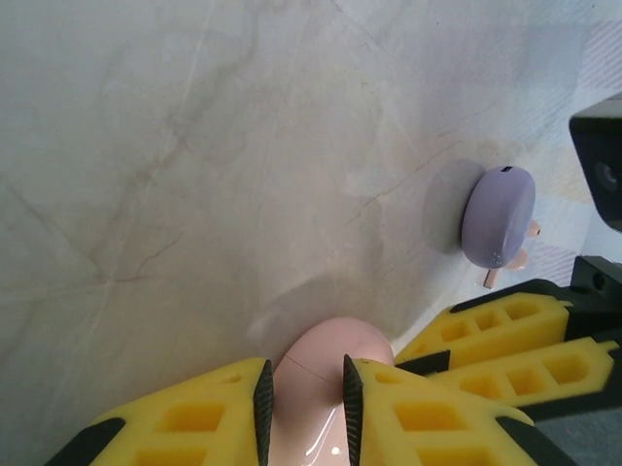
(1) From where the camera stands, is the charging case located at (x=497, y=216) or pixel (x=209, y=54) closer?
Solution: pixel (x=209, y=54)
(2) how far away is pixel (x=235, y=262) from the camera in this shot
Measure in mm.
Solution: ~85 mm
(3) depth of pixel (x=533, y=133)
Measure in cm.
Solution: ~22.2 cm
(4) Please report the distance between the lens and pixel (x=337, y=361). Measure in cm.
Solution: ~10.1 cm
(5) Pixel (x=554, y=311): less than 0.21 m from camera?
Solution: yes
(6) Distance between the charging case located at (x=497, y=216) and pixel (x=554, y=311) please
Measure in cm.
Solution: ~5.2 cm
